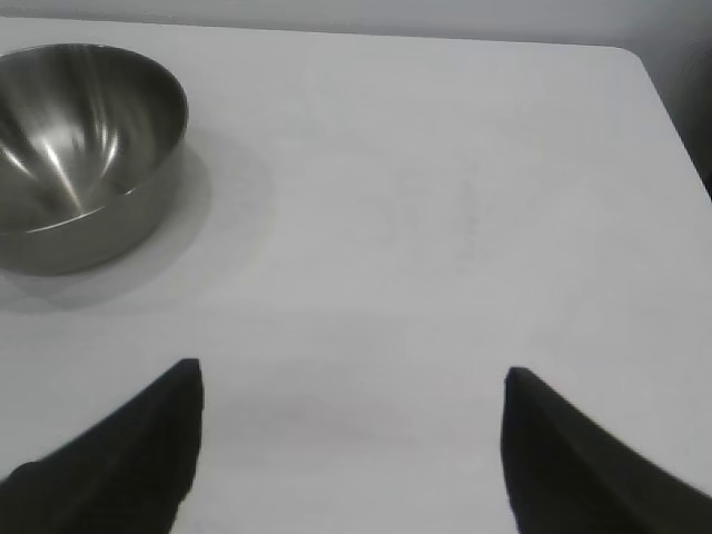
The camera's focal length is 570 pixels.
Question: Distance of the point at column 283, row 216 from the lens?
A) 12.5 in
B) 18.7 in
Answer: B

Question: For this image, determine the depth of the point at column 169, row 405.
A) 15.1 in
B) 7.7 in
C) 3.9 in
Answer: C

Question: Find the real distance, not the image one, between the point at column 326, row 480 and the point at column 169, row 405.
A) 10.0 in
B) 17.7 in
C) 31.3 in
Answer: A

Question: What's the z-distance of the point at column 340, row 234 from the camera?
A) 18.1 in
B) 11.7 in
C) 4.9 in
D) 7.6 in
Answer: A

Question: 21 in — is the point at column 326, row 480 closer than that to the camera?
A) No
B) Yes
Answer: B

